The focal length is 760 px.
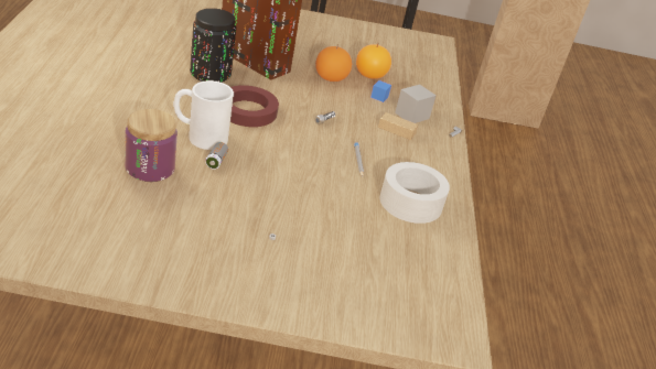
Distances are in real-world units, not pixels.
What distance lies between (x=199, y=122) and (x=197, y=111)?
21 millimetres

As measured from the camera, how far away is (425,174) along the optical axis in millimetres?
1336

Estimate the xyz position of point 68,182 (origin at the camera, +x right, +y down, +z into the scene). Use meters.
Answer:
(-0.419, -0.004, 1.213)

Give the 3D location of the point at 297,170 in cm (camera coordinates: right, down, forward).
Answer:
(-5.5, -2.5, 135.2)

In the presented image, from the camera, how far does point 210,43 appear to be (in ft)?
4.882

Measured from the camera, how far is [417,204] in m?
1.264

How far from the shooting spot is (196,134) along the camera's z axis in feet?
4.408

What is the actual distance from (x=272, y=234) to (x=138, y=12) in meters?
0.817

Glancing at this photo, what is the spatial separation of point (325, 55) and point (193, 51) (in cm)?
27.5

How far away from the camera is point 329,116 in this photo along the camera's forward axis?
1497 mm

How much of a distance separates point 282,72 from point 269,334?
72.7 centimetres

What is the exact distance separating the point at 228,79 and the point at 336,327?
2.273 feet

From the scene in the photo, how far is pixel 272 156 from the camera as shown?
4.501 ft

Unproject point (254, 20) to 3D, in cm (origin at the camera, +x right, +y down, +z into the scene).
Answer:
(-15.1, -33.6, 156.5)

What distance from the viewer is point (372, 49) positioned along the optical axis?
1642 mm

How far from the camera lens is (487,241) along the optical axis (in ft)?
7.922

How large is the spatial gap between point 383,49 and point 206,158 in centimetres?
53.7

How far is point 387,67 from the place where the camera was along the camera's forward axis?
1650 mm
